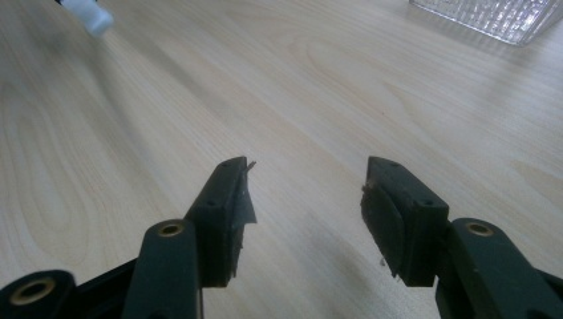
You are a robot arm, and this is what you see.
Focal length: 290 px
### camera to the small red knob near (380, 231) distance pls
Not in this picture.

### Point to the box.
(490, 15)

